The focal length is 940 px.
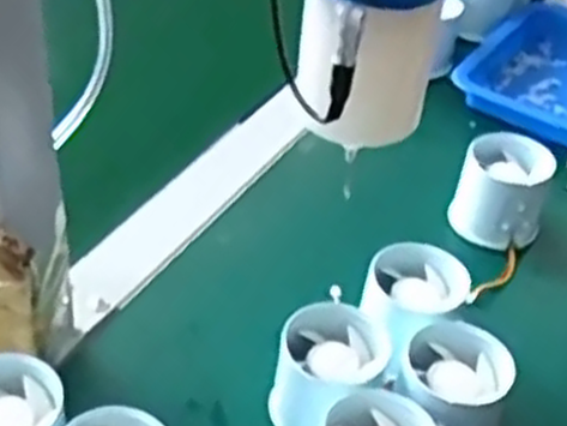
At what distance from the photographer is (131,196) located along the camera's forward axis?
1.50m

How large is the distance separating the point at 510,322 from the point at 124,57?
3.029 feet

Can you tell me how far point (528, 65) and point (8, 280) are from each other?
1.632 ft

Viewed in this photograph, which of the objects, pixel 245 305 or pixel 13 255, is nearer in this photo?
pixel 13 255

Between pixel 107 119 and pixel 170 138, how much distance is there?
100 millimetres

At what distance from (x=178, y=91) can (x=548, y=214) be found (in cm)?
85.3

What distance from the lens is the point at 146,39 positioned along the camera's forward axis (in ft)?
4.40

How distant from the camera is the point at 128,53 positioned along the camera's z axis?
1354mm

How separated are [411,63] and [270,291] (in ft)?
0.84

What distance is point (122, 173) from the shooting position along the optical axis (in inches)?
58.01

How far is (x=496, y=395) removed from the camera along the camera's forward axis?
44.9 centimetres

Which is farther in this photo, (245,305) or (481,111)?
(481,111)

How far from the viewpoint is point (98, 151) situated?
145.8 centimetres

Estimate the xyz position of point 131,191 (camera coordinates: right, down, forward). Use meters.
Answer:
(-0.244, -0.035, 1.496)

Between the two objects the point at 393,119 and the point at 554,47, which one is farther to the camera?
the point at 554,47

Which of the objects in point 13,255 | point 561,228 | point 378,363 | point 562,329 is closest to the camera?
point 13,255

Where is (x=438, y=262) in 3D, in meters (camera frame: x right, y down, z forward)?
(0.083, 0.026, 0.507)

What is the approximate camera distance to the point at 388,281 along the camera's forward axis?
50.2 centimetres

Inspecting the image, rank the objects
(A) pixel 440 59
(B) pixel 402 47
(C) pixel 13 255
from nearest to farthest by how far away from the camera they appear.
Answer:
(B) pixel 402 47, (C) pixel 13 255, (A) pixel 440 59

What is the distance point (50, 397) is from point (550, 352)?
28.9cm

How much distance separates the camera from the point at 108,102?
1.40 meters

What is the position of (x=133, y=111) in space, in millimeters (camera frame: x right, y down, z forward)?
(-226, -154, 1411)

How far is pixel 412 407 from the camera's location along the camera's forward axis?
0.43 meters
